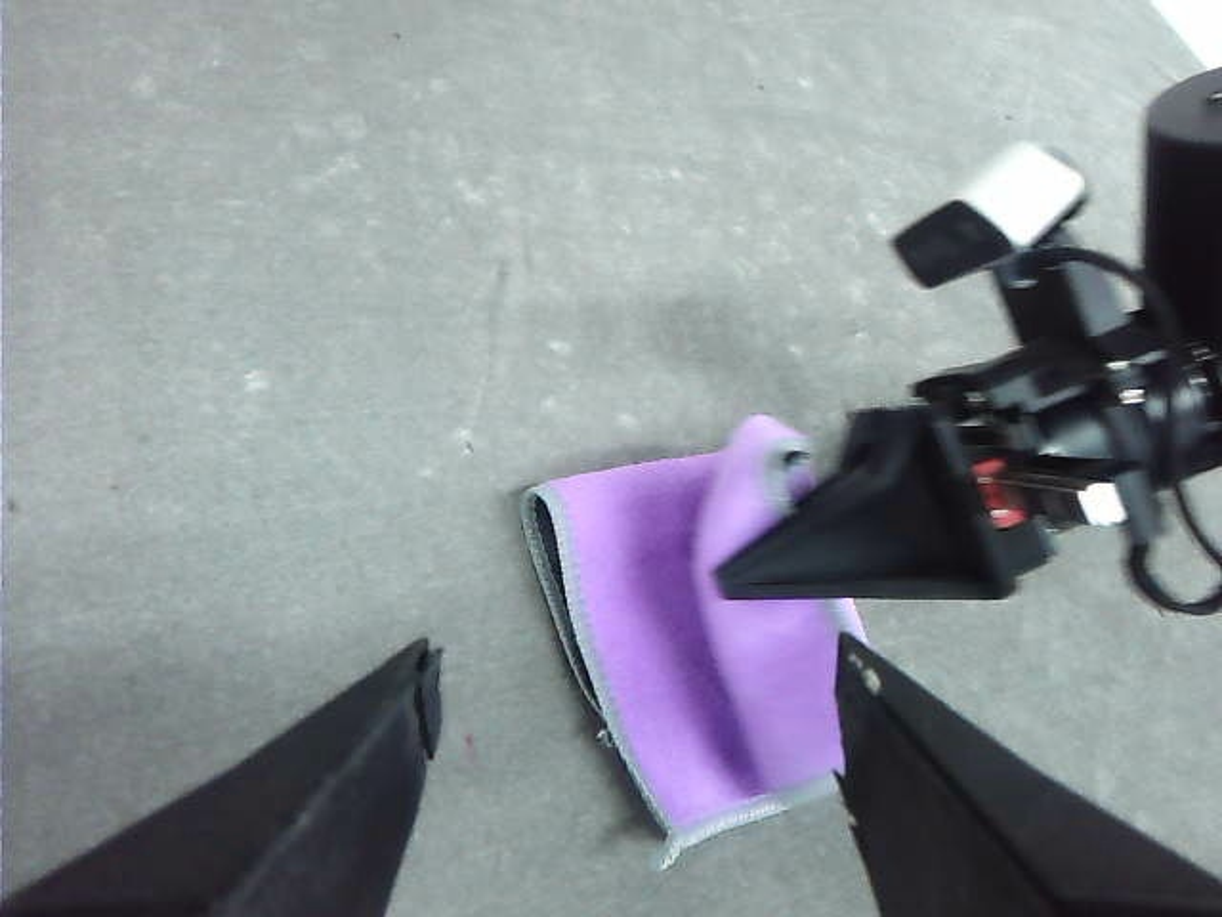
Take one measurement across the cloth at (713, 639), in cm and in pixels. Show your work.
True span ≈ 13.5 cm
Edges: (657, 461), (769, 812)
Span in pixels = √((769 − 657)² + (812 − 461)²) = 368 px
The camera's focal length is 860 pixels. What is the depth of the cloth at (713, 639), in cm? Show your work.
Distance from the camera = focal length × true span / span in pixels = 860 × 13.5 / 368 = 31.5 cm
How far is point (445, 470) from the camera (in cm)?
33.3
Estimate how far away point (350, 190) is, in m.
0.386
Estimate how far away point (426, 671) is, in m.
0.115
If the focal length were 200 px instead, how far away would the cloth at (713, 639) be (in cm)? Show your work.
Distance from the camera = focal length × true span / span in pixels = 200 × 13.5 / 368 = 7.3 cm
